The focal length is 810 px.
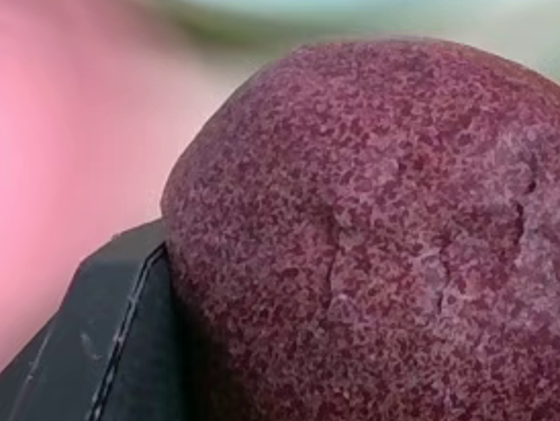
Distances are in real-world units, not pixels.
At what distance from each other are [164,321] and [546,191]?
3.9cm

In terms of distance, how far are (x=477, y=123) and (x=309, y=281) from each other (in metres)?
0.022

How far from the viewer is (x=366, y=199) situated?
0.074 meters

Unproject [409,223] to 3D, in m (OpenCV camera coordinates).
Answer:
(0.012, 0.001, 0.073)

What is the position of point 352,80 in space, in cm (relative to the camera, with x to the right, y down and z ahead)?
(0.7, -1.3, 8.2)

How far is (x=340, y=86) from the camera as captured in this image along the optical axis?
82mm

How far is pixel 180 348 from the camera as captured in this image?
8.6cm

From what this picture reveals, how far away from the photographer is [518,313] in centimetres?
7.1

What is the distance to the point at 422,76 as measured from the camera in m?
0.081

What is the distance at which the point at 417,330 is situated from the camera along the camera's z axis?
7.1cm

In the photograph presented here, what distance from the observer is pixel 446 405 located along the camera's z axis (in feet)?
0.231

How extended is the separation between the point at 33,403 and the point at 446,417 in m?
0.035

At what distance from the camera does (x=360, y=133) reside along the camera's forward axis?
0.077m

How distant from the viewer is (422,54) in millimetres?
85

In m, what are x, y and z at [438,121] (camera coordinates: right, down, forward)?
(0.015, -0.009, 0.077)

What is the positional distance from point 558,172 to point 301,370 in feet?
0.100

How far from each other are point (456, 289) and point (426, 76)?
0.023 metres
